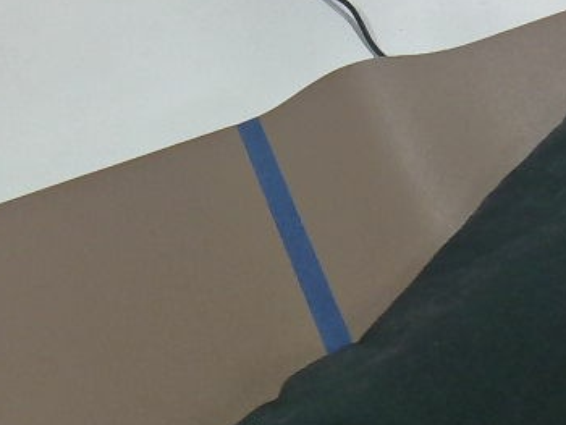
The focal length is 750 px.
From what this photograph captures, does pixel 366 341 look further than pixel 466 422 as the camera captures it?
Yes

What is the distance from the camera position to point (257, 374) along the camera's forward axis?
26.8cm

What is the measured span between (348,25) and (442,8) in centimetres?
6.4

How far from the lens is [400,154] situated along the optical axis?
0.312 meters

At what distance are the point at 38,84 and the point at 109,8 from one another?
0.078 m

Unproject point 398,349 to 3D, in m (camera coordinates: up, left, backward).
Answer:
(-0.045, -0.038, -0.244)

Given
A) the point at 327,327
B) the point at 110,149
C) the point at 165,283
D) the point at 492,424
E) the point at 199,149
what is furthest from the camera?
the point at 110,149

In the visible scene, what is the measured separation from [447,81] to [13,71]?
0.322m

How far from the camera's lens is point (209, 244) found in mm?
302

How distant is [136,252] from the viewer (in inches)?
12.03

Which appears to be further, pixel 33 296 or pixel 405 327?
pixel 33 296

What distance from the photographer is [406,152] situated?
0.312m

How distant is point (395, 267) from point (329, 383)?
0.060 metres

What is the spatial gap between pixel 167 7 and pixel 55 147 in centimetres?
13.3

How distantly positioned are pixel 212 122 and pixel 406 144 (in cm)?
19.3

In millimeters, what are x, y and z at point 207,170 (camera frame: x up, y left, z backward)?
(17, 31, -323)

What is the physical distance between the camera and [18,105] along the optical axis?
51.2cm

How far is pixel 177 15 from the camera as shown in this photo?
541mm

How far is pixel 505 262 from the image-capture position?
25.8cm

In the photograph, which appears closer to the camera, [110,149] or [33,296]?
[33,296]

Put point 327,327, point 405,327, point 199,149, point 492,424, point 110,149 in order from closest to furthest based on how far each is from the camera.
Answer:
point 492,424, point 405,327, point 327,327, point 199,149, point 110,149

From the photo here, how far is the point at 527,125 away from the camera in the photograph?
31.2cm

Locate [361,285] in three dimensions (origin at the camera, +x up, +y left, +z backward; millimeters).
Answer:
(-27, -29, -281)
